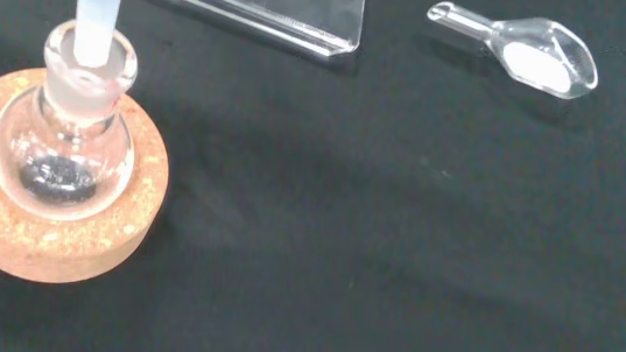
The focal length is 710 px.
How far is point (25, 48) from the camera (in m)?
0.306
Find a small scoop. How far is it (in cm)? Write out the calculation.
Position in the image: (520, 46)
Edges: (432, 6), (597, 77)
Size in the image = sqrt((597 - 432)^2 + (77 - 6)^2) = 180 px
True size: about 10.6 cm
Distance from the camera = focal length * true size / size in the image = 710 * 10.6 / 180 = 41.8 cm
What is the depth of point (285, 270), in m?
0.305
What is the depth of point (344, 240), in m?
0.322
